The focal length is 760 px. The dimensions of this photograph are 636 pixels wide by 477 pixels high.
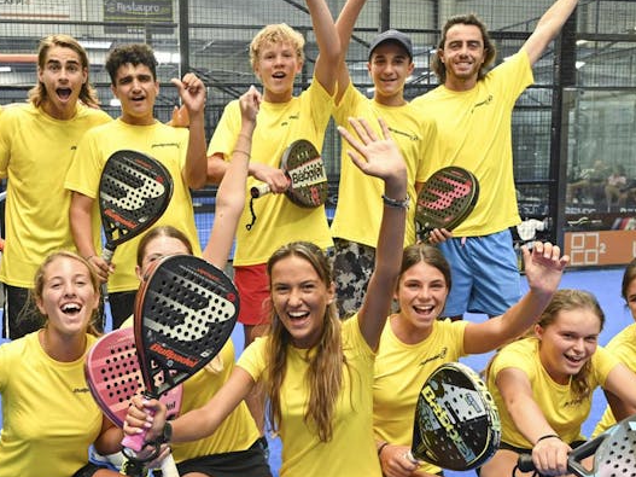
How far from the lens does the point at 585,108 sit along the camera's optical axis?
15380 millimetres

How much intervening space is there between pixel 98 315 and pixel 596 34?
8.19 m

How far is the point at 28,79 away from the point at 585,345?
604 inches

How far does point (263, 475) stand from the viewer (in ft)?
9.73

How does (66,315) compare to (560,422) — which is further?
(560,422)

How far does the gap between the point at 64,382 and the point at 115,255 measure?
94 centimetres

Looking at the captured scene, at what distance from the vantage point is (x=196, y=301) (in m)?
2.06

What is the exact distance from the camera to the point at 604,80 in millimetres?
17961

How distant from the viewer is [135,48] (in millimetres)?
3392

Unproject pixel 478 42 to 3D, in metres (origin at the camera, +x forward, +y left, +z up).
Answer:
(3.86, -0.76, 0.94)

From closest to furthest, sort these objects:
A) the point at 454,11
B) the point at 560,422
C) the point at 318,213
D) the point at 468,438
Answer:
the point at 468,438, the point at 560,422, the point at 318,213, the point at 454,11

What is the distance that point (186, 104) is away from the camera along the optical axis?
308 cm

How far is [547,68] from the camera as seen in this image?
687 inches

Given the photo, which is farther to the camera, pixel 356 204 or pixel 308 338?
pixel 356 204

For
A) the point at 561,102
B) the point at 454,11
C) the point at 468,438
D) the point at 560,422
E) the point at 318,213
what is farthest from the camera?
the point at 454,11

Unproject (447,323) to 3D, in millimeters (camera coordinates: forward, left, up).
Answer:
(3029, -497, -334)

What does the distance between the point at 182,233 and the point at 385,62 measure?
136cm

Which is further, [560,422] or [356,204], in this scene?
[356,204]

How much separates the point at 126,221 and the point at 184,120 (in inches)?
38.1

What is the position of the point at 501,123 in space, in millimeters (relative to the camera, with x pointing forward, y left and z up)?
(3921, -890, 559)

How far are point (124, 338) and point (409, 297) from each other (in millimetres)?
1130

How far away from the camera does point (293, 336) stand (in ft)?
8.34

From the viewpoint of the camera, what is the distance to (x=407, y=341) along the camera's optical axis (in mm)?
2954
